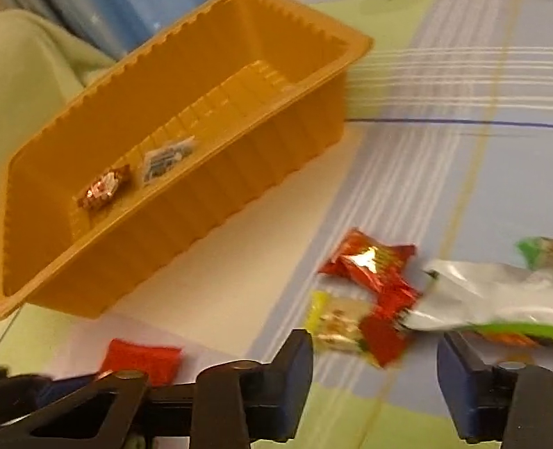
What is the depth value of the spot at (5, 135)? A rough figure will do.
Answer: About 45 inches
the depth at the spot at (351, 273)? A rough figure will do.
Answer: About 10 inches
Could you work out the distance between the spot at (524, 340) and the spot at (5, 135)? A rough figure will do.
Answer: About 49 inches
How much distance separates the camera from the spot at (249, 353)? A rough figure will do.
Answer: About 10 inches
